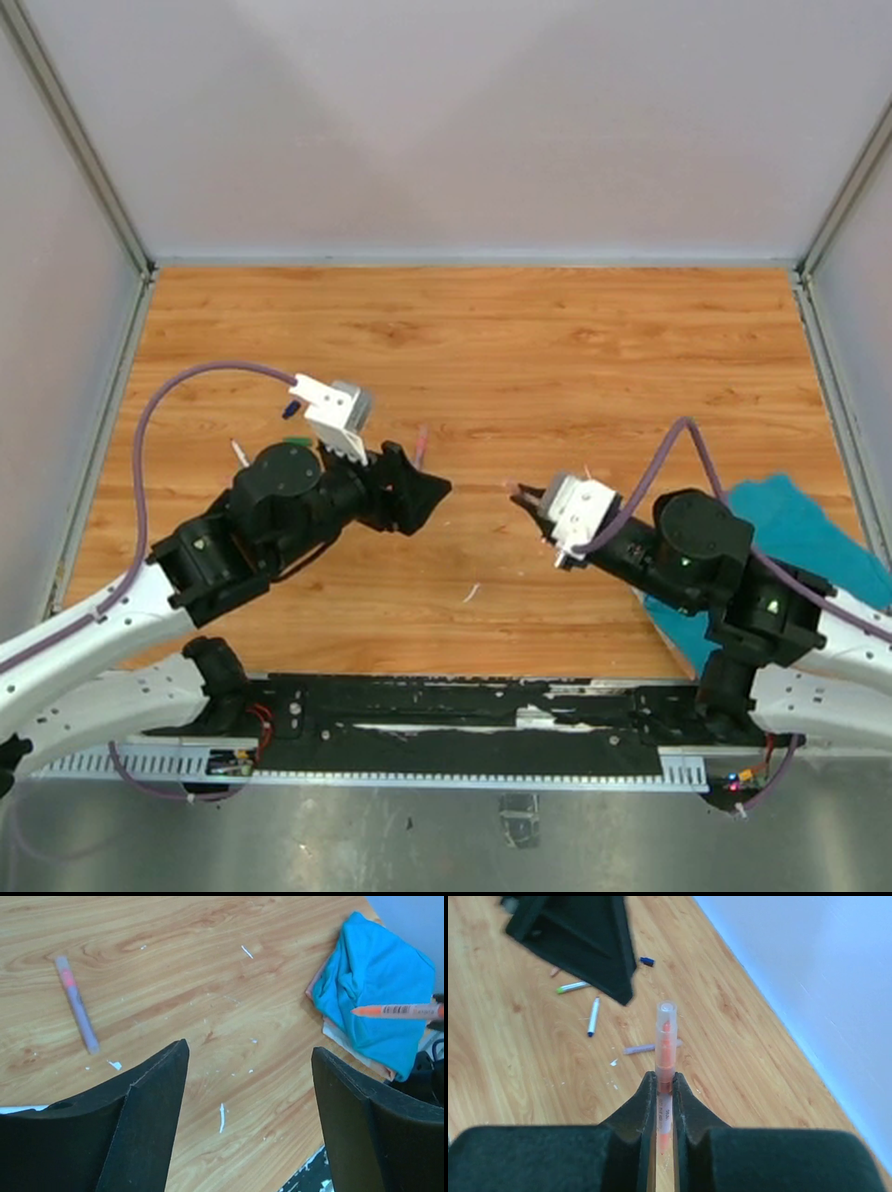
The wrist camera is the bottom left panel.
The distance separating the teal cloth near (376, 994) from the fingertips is 44.3 cm.
